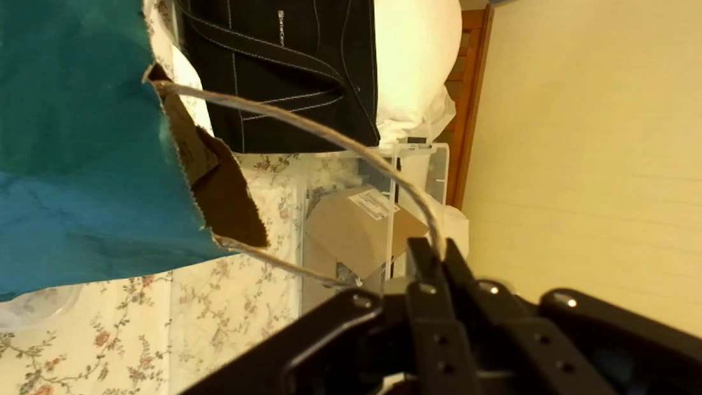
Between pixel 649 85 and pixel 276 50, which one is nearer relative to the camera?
pixel 276 50

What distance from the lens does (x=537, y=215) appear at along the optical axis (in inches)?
69.02

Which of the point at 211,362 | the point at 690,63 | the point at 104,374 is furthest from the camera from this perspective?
the point at 690,63

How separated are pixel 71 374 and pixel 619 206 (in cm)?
164.9

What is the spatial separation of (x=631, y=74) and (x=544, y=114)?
0.31 meters

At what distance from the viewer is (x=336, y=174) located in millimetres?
1234

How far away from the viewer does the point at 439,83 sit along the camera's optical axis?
142.0 centimetres

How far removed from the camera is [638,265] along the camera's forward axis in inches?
60.47

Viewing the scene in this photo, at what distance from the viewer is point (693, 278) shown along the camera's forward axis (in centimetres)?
145.0

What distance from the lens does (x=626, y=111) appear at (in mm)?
1697

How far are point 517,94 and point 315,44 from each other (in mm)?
1273

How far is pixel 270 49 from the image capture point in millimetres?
825

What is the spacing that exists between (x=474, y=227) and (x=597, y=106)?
0.63 meters

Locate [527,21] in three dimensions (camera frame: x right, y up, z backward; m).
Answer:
(0.754, 0.752, -2.030)

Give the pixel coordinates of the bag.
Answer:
(54, 146)

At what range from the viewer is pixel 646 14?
1756mm

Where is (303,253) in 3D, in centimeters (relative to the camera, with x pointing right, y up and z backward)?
(-12.0, -14.2, -117.3)

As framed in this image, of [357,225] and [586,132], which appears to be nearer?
[357,225]

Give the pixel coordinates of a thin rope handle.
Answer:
(321,129)
